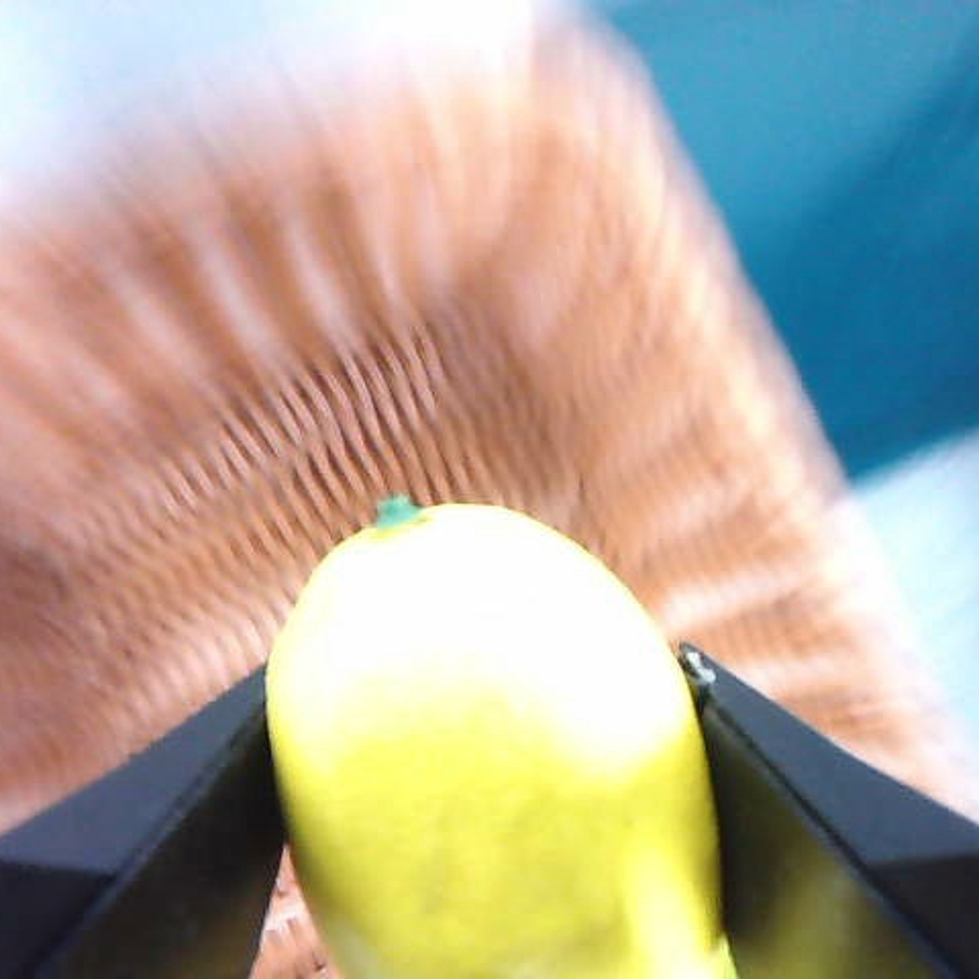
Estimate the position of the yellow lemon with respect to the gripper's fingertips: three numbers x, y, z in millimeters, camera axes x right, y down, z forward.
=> 0, -2, -41
